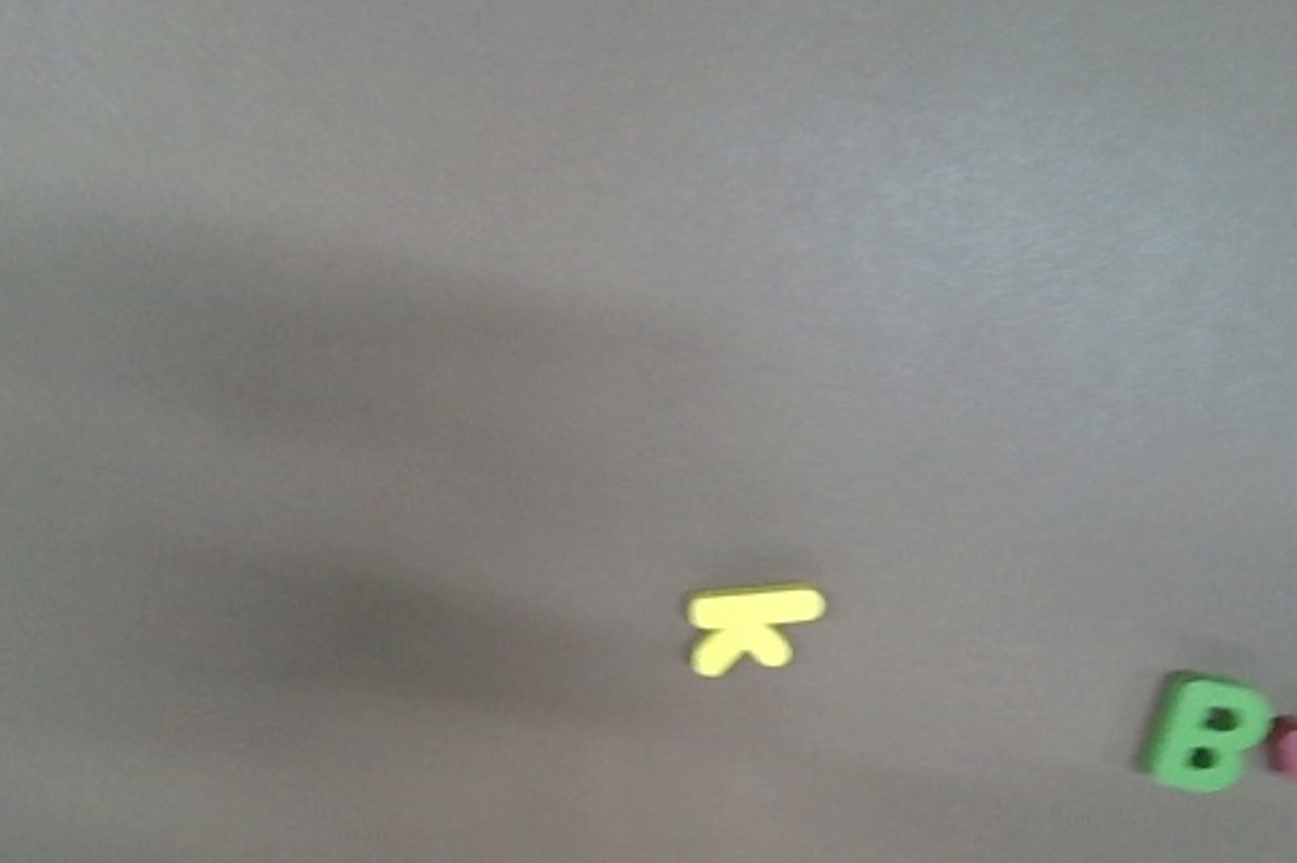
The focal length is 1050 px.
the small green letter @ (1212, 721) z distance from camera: 11.1 inches
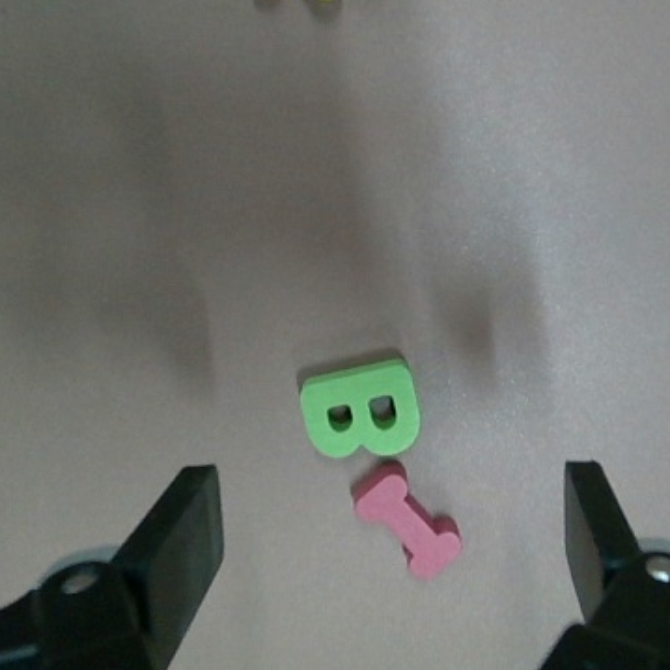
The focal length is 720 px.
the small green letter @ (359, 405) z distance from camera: 7.7 inches
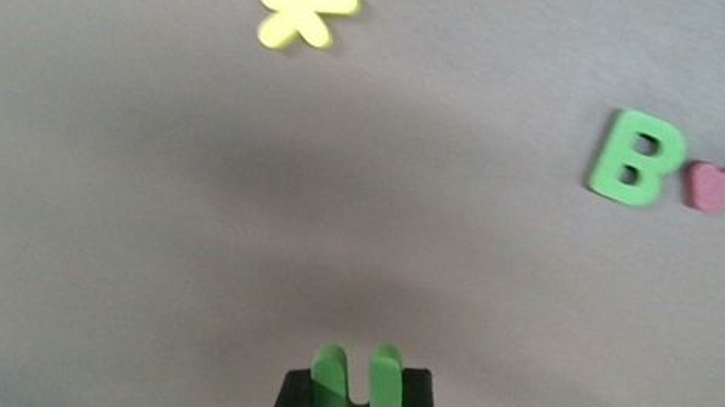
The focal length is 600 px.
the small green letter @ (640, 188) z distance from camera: 8.1 inches
